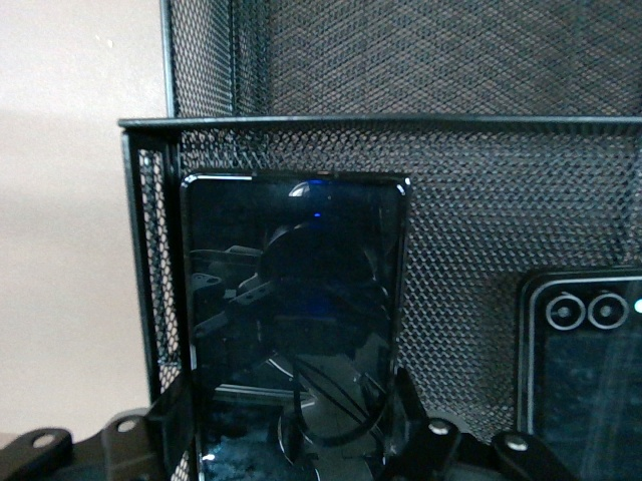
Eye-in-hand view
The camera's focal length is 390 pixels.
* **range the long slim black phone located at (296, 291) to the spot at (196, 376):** 52 mm
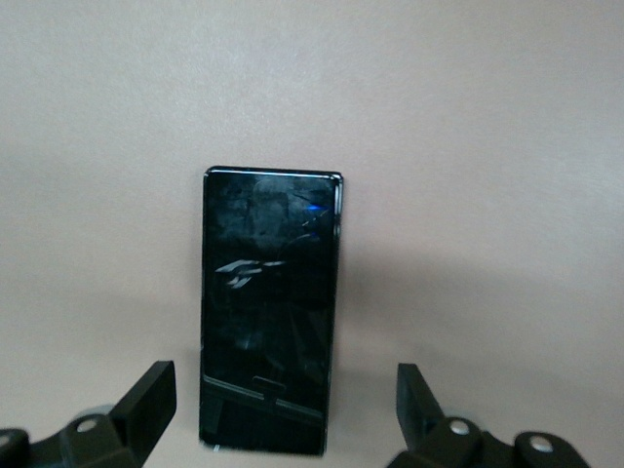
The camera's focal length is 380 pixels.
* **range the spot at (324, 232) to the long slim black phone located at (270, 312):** 50 mm
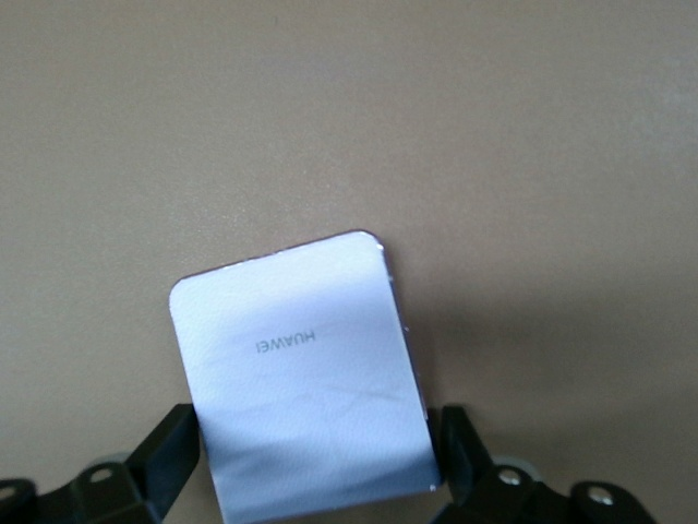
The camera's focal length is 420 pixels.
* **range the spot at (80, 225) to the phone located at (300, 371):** 105 mm
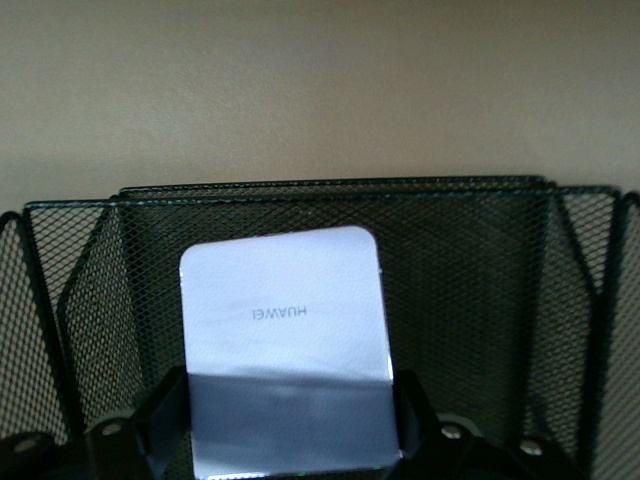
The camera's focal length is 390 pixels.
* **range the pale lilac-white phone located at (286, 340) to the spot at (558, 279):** 146 mm
